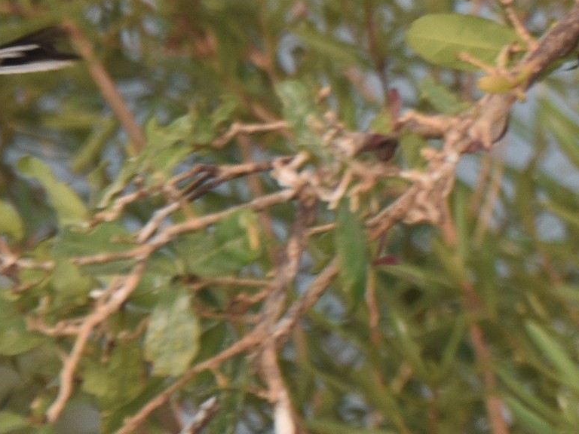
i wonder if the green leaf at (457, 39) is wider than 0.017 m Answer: Yes.
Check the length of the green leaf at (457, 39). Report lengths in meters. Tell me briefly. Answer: I'd say 0.068 m.
